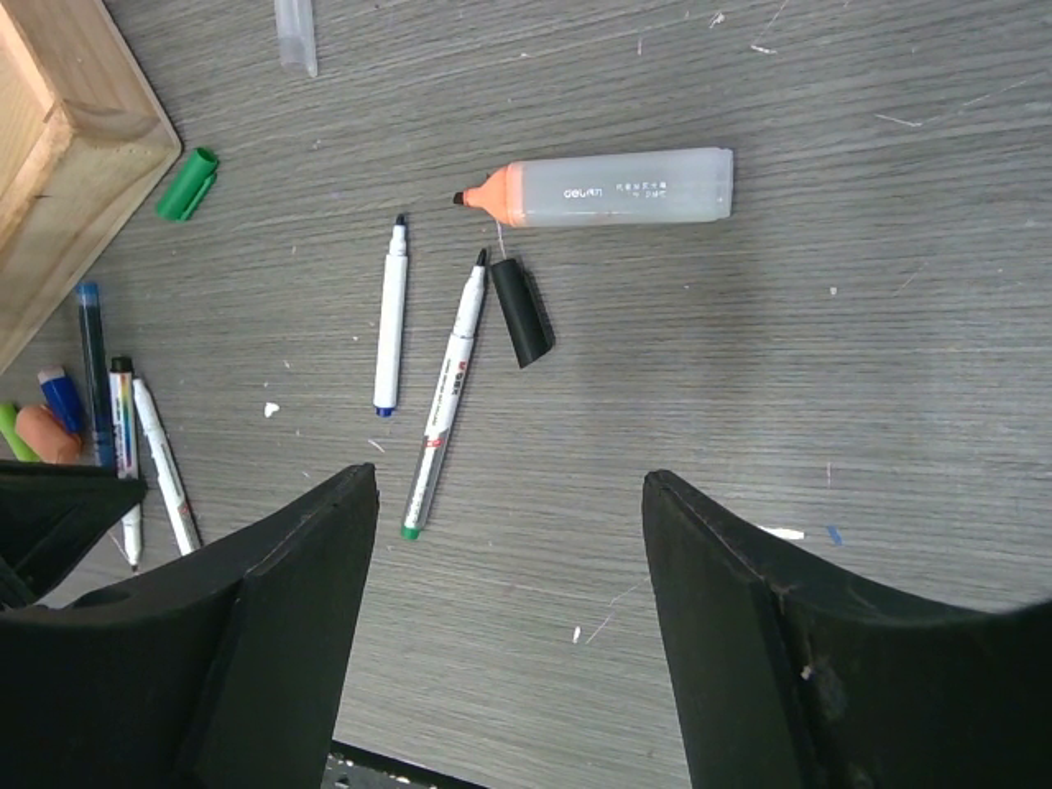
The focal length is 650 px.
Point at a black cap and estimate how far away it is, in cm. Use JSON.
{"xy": [523, 313], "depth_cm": 24.9}
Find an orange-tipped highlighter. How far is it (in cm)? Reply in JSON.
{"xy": [609, 186], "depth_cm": 22.1}
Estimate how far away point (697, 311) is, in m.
0.231
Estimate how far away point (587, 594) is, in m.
0.274
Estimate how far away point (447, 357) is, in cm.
26.8
